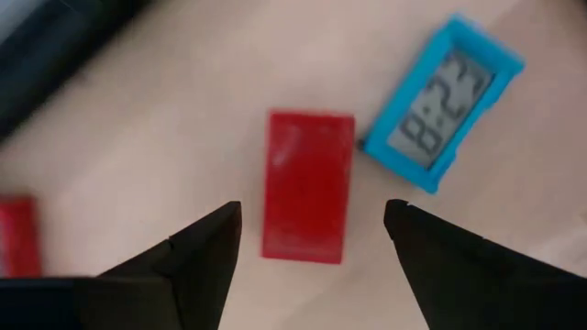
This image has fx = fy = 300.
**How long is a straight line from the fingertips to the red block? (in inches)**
~0.6 in

